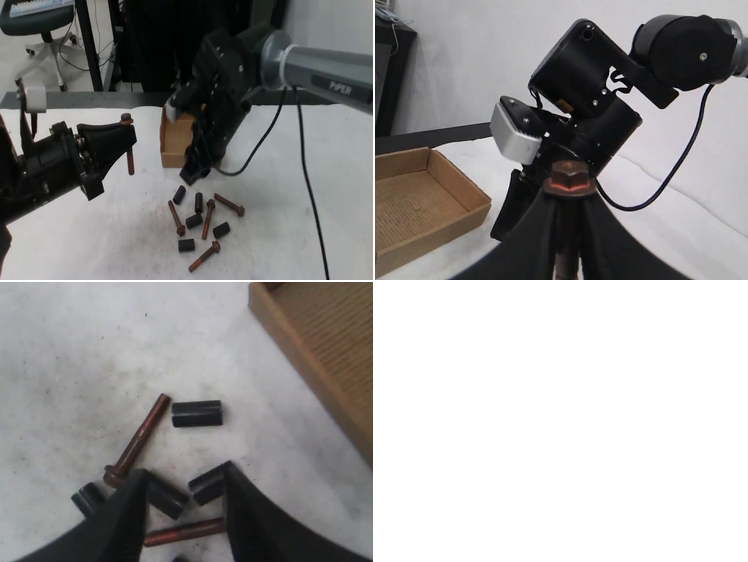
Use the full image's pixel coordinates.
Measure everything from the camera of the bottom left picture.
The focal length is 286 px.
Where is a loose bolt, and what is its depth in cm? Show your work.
Pixel: (137, 440)
Opposite edges: (106, 483), (171, 398)
Apparent size = √((171 - 106)² + (483 - 398)²) = 107 px
Actual size ≈ 7.4 cm
Distance from the camera = focal length × actual size / apparent size = 286 × 7.4 / 107 = 19.8 cm
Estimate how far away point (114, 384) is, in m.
0.212
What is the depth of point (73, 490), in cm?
21.3
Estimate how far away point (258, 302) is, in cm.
17.2
